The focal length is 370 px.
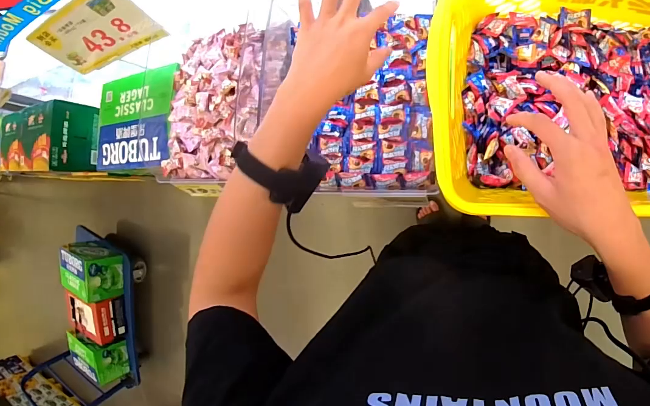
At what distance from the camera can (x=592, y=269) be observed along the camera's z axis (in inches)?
12.54

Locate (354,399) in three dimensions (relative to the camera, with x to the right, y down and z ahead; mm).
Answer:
(11, 137, 236)

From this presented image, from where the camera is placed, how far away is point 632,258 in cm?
24.4

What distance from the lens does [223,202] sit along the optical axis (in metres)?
0.37

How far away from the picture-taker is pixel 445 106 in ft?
1.09

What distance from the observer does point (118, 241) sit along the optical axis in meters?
2.24

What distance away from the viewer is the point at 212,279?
36.5cm

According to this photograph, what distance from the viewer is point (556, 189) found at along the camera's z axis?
0.881 feet

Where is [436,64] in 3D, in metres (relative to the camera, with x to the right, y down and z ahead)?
(0.104, -0.135, 0.333)

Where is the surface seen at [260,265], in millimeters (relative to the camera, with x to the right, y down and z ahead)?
(-73, 68, 401)

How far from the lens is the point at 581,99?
261 millimetres

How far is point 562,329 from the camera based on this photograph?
264 mm
